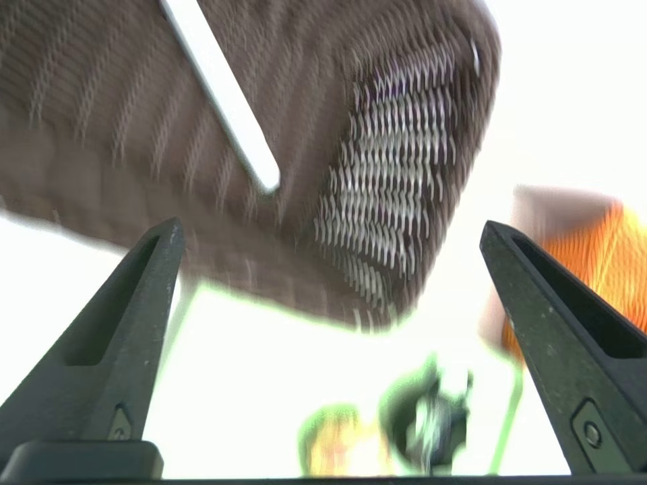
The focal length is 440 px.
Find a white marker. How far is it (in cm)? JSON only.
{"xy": [224, 94], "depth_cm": 27.0}
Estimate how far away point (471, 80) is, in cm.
24.8
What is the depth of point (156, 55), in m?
0.248
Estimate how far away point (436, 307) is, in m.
0.406
